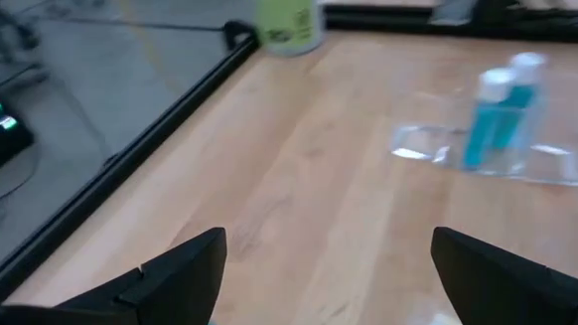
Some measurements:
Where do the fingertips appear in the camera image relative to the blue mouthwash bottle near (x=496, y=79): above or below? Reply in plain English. In the camera image, the fingertips are below the blue mouthwash bottle near (x=496, y=79).
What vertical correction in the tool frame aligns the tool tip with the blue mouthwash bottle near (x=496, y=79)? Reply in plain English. Offset is 4.6 centimetres up.
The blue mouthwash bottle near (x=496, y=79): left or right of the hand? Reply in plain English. Going by the photo, right.
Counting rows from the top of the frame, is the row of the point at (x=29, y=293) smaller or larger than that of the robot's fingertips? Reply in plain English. The row number is larger for the point at (x=29, y=293).
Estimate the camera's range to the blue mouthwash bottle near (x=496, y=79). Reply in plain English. Close to 26.4 centimetres.
